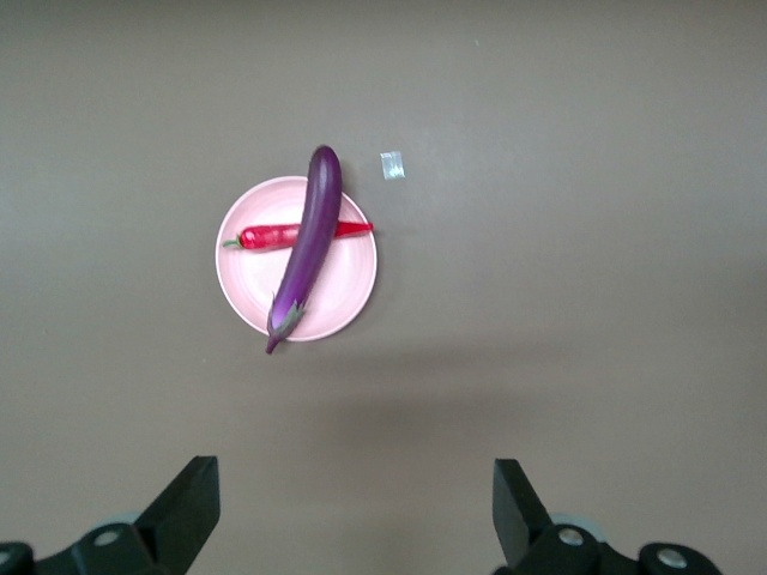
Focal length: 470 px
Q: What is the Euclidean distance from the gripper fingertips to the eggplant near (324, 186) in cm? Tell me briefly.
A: Distance is 39.1 cm.
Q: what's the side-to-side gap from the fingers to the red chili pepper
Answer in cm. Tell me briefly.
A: 11.9 cm left or so.
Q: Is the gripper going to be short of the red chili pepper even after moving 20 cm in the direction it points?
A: Yep.
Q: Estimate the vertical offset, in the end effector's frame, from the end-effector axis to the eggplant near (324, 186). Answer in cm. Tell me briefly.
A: Move the gripper 14.8 cm up.
